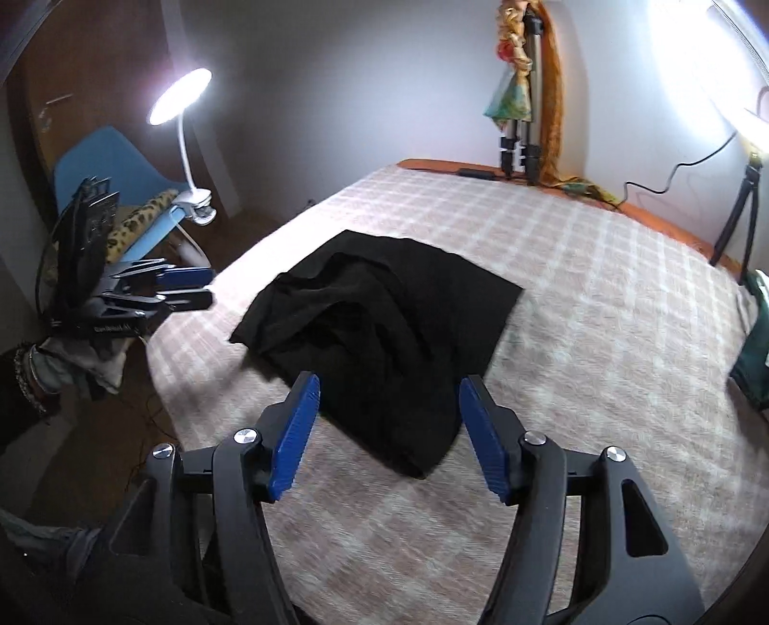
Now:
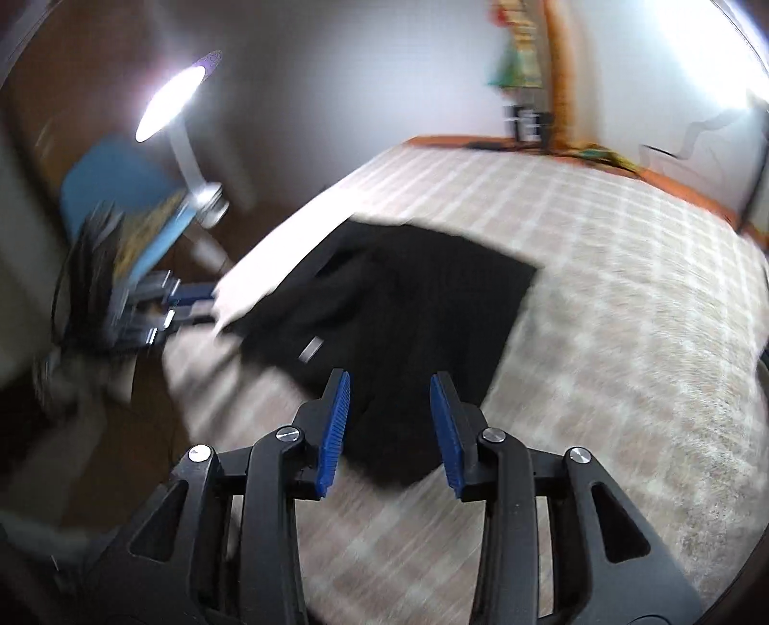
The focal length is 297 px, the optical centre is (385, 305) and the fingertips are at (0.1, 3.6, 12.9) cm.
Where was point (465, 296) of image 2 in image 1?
[454, 311]
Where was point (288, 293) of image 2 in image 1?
[282, 298]
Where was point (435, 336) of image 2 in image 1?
[426, 346]
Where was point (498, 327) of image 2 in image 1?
[485, 340]
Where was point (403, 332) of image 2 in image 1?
[395, 341]
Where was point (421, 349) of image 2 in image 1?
[412, 357]
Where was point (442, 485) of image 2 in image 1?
[434, 483]
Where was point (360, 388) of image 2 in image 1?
[356, 391]
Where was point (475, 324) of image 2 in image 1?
[463, 336]
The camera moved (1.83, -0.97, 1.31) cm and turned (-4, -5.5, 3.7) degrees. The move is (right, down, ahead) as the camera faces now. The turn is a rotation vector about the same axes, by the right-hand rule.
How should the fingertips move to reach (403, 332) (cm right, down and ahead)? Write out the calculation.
Match in image 1: (395, 341)
Lens distortion: small
Without the rotation = (395, 341) rotated by (4, 5.5, -3.7) degrees = (425, 319)
Disparity in x = 425 - 403 = 22 px
Pixels from centre = 425 - 385 = 40 px
Depth = (focal length × move right - pixels from centre × move ahead) / disparity = (297 × 1.83 - 40 × 1.31) / 22 = (543.51 - 52.4) / 22 = 491.11 / 22 = 22.3 cm
Right of the camera = (x - centre x) × depth / focal length = (403 - 385) × 22.3 / 297 = 1.4 cm
Down from the camera = (y - centre y) × depth / focal length = (332 - 305) × 22.3 / 297 = 2.0 cm
From the fingertips = (right, down, depth) - fingertips = (1.4, 2.0, 22.3) - (0.1, 3.6, 12.9) = (1.3, -1.6, 9.4) cm
Is that point where the fingertips would close? no
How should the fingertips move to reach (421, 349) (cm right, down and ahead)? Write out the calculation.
Match in image 1: (412, 357)
Lens distortion: small
Without the rotation = (412, 357) rotated by (4, 5.5, -3.7) degrees = (443, 334)
Disparity in x = 443 - 421 = 22 px
Pixels from centre = 443 - 385 = 58 px
Depth = (focal length × move right - pixels from centre × move ahead) / disparity = (297 × 1.83 - 58 × 1.31) / 22 = (543.51 - 75.98) / 22 = 467.53 / 22 = 21.3 cm
Right of the camera = (x - centre x) × depth / focal length = (421 - 385) × 21.3 / 297 = 2.6 cm
Down from the camera = (y - centre y) × depth / focal length = (349 - 305) × 21.3 / 297 = 3.2 cm
From the fingertips = (right, down, depth) - fingertips = (2.6, 3.2, 21.3) - (0.1, 3.6, 12.9) = (2.5, -0.4, 8.4) cm
Is that point where the fingertips would close? no
